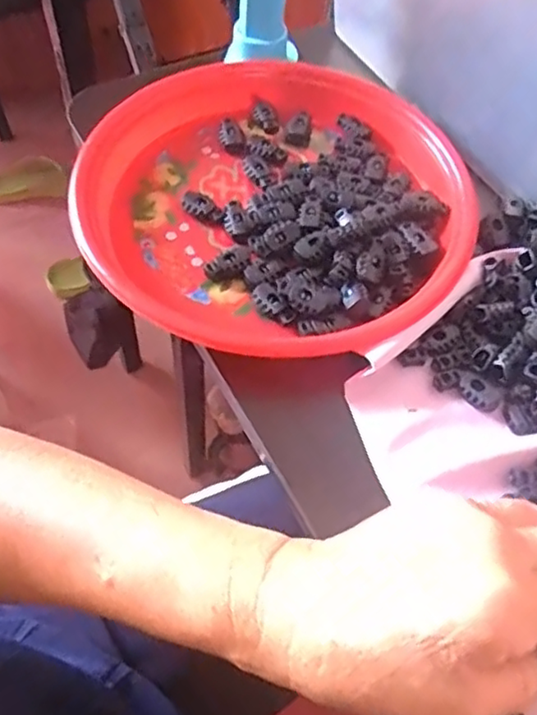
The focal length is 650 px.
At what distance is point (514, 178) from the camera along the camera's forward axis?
414 millimetres

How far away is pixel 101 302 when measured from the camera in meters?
0.963

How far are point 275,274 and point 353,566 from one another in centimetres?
18.4

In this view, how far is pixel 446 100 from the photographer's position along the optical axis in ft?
1.476

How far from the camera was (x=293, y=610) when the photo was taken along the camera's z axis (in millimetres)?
235

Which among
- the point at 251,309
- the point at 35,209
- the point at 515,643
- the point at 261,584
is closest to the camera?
the point at 515,643

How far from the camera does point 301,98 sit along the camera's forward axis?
0.456 meters

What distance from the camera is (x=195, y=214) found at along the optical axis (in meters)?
0.402

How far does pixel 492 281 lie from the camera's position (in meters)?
0.369

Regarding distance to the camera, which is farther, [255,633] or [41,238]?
[41,238]

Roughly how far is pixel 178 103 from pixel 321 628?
35.7 centimetres

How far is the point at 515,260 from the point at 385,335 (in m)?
0.096

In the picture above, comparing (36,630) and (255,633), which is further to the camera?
(36,630)

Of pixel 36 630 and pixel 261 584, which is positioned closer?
pixel 261 584

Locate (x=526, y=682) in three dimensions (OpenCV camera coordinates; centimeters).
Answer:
(9.3, 11.7, 23.7)

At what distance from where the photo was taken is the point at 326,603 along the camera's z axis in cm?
23.6

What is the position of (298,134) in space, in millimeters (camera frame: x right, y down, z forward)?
(21, -155, 448)

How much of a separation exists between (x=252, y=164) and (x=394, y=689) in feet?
1.045

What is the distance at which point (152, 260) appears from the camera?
387mm

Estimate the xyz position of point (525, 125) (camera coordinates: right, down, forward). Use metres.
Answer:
(0.150, -0.135, 0.378)

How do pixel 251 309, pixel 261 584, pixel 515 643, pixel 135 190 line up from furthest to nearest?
pixel 135 190 > pixel 251 309 > pixel 261 584 > pixel 515 643

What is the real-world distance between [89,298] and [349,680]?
0.818 meters

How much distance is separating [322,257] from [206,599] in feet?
0.678
